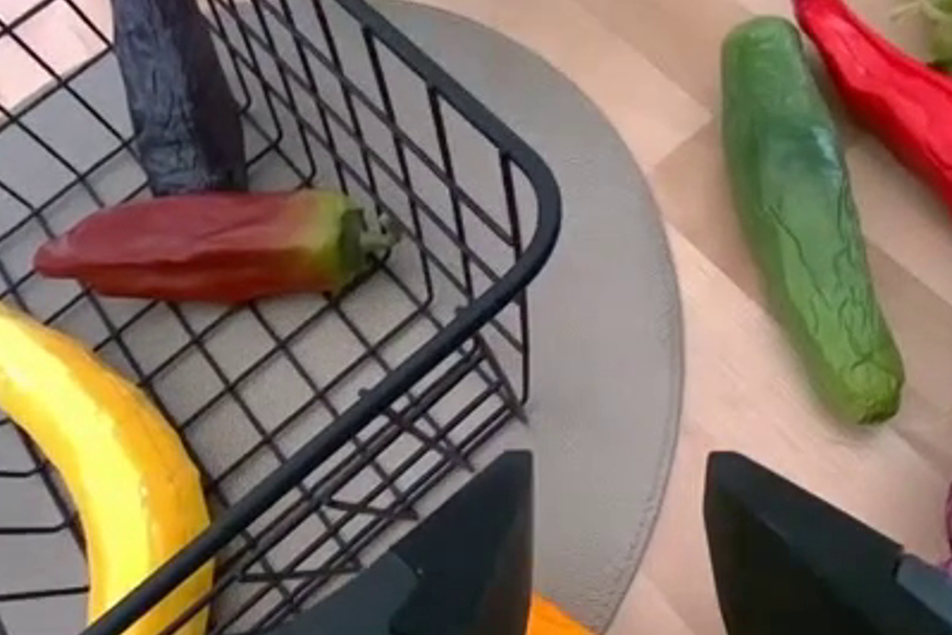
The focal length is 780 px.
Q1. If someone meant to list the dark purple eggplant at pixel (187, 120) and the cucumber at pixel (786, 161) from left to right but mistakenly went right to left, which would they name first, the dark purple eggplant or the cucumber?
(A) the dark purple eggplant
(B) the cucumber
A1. B

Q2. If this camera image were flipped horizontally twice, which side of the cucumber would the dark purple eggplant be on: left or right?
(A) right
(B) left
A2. B

